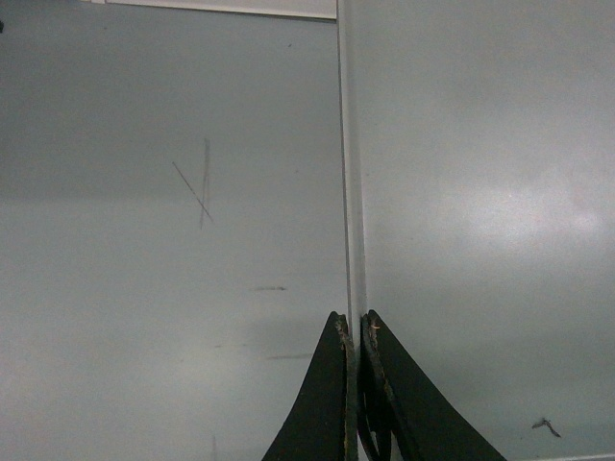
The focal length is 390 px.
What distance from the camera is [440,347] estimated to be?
0.358 ft

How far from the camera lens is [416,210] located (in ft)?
0.38

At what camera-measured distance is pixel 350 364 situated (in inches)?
3.28

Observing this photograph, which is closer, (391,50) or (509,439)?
(509,439)

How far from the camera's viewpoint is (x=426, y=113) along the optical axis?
0.404 ft

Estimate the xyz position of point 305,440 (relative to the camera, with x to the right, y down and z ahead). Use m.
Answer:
(-0.002, 0.033, 0.062)

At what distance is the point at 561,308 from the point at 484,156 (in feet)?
0.17

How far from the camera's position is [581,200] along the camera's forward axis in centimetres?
12.5

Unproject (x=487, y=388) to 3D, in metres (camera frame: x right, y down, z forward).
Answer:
(0.047, 0.043, 0.109)

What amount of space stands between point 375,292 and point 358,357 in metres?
0.02

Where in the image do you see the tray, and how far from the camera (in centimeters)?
(480,211), 11.9 centimeters

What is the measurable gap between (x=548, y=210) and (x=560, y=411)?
0.196 feet

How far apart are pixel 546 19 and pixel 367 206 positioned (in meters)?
0.10

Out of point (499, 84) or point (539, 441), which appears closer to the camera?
point (539, 441)

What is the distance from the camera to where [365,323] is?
89 millimetres

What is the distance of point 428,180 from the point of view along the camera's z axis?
118mm

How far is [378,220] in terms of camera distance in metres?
0.11
